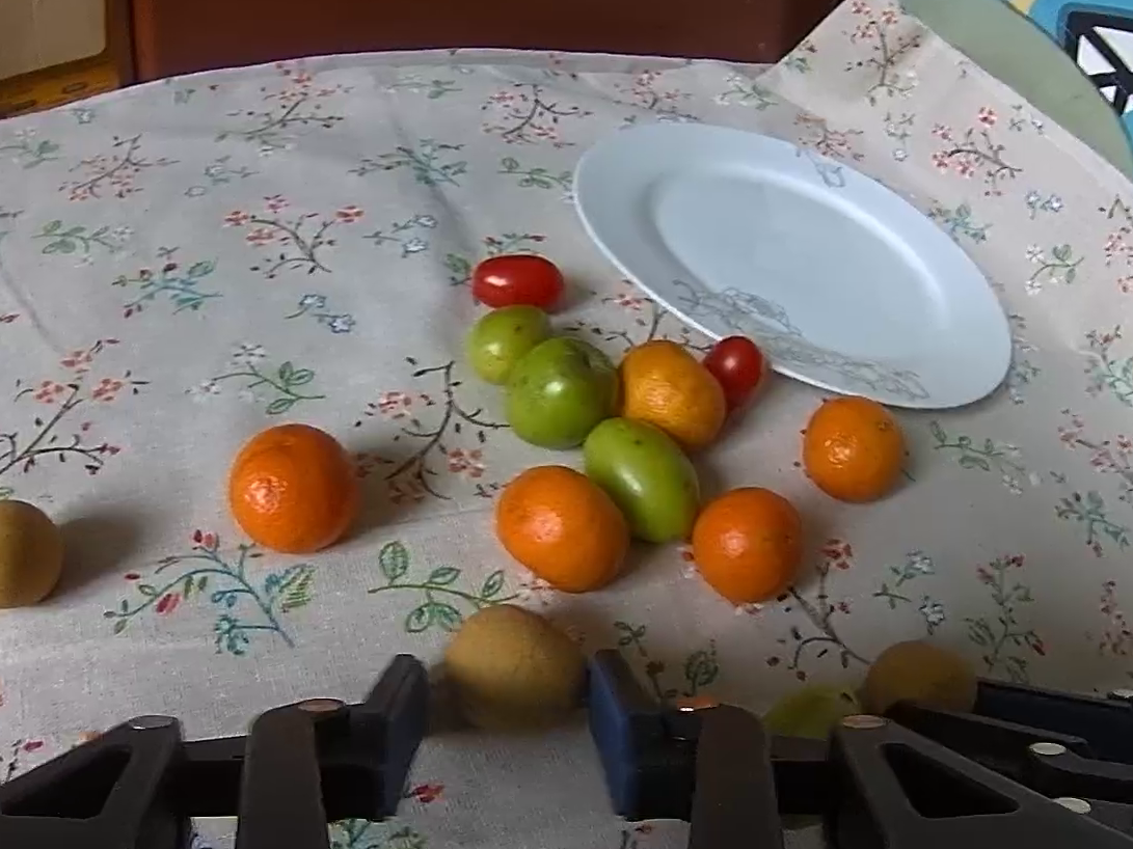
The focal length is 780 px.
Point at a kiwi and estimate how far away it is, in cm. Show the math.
Location: (514, 664)
Edges: (513, 606), (513, 731)
Span in the image = 731 − 606 = 125 px
Real span ≈ 2.7 cm
Distance = focal length × real span ÷ span in the image = 780 × 2.7 ÷ 125 = 16.8 cm
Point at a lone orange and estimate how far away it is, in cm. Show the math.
Location: (294, 488)
Edges: (226, 488), (358, 488)
Span in the image = 358 − 226 = 132 px
Real span ≈ 3.2 cm
Distance = focal length × real span ÷ span in the image = 780 × 3.2 ÷ 132 = 18.9 cm
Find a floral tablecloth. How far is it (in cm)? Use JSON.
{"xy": [180, 268], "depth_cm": 25.9}
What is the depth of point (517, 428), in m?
0.217
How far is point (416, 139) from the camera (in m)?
0.340
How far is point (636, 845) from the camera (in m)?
0.153
